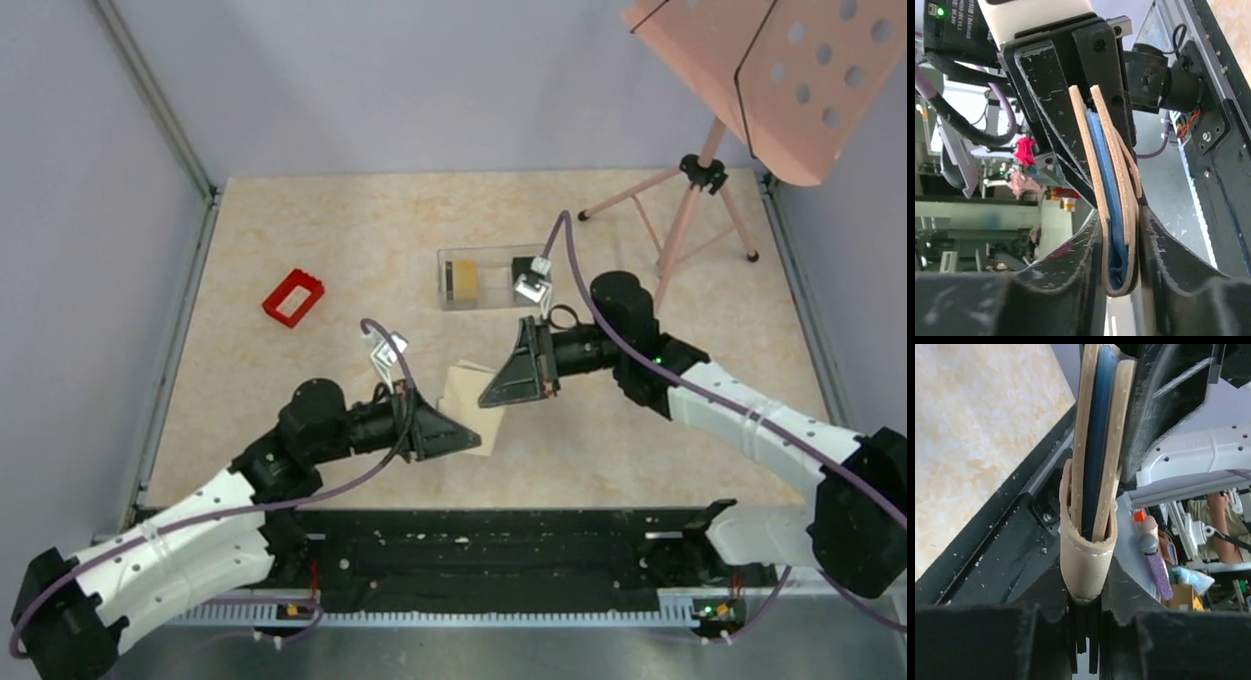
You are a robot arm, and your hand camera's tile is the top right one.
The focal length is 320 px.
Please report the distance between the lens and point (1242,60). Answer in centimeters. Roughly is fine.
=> around 40 centimeters
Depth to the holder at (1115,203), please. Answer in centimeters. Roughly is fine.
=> around 12 centimeters
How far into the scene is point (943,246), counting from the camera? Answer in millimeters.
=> around 4995 millimeters
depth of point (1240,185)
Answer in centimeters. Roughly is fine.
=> around 38 centimeters
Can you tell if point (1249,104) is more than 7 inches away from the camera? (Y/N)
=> Y
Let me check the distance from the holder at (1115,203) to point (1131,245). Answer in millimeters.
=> around 16 millimeters
